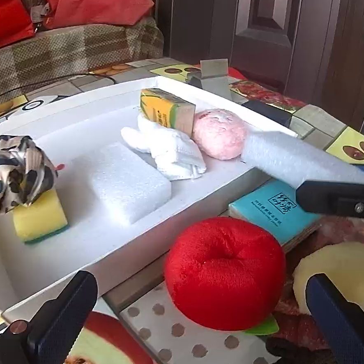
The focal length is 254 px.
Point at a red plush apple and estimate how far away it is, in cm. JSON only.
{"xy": [225, 271], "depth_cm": 11.8}
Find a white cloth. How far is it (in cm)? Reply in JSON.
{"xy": [171, 148], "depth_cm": 20.8}
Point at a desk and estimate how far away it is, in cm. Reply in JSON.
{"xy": [204, 353], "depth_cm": 12.9}
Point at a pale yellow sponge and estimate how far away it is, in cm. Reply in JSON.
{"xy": [348, 275], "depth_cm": 11.3}
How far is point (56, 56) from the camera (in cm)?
48.8
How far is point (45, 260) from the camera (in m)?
0.155
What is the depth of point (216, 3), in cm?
66.1
